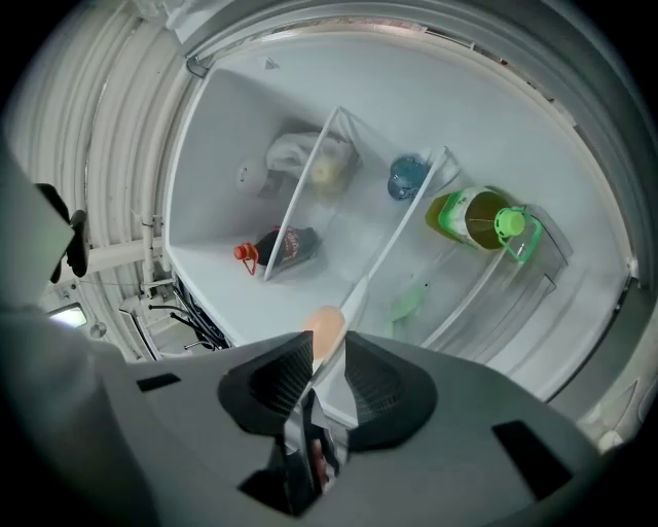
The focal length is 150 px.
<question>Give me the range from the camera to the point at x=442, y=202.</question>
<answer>~301 mm</answer>
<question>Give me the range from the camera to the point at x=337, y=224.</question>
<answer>~556 mm</answer>
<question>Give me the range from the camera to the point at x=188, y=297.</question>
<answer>~590 mm</answer>
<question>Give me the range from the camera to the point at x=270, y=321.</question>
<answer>~278 mm</answer>
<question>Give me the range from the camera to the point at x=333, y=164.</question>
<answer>~357 mm</answer>
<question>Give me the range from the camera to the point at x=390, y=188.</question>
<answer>~369 mm</answer>
